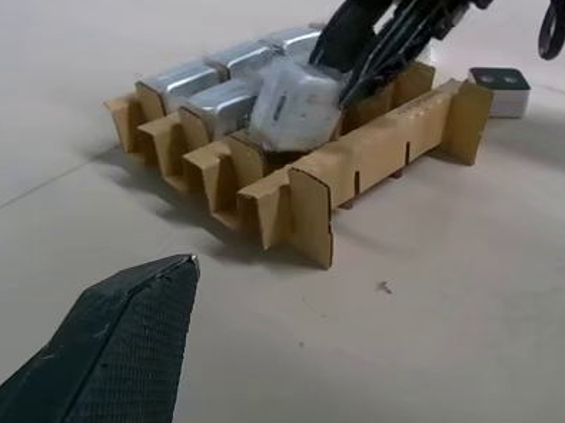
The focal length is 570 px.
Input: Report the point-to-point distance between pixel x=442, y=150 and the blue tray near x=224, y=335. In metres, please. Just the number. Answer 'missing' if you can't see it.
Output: missing
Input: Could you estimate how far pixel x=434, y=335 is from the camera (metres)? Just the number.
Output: 0.237
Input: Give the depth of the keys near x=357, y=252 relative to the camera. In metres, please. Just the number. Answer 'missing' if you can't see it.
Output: missing
